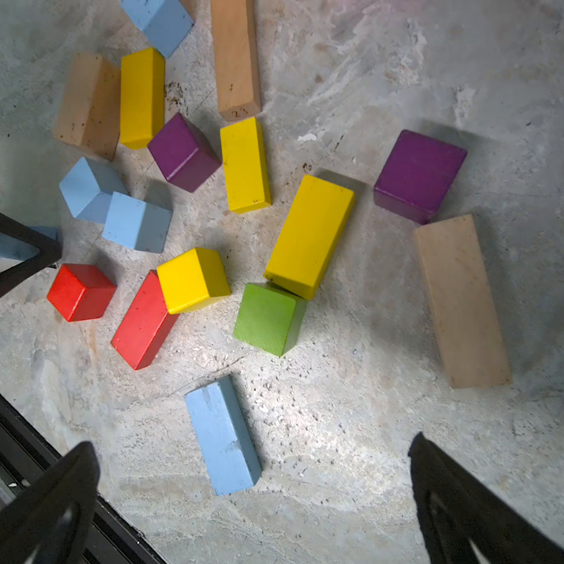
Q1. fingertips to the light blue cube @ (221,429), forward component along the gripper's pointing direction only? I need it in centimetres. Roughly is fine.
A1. About 7 centimetres, forward only.

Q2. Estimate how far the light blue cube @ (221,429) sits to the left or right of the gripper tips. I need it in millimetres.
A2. 16 millimetres to the left or so.

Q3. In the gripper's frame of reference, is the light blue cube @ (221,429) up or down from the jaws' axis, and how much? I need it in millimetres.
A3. Shift 76 millimetres down.

